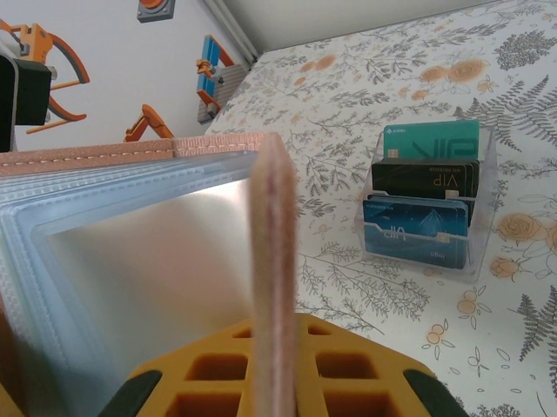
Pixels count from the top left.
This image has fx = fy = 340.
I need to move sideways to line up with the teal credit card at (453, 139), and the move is 6 inches right.
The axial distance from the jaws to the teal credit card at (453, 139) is 9 inches.
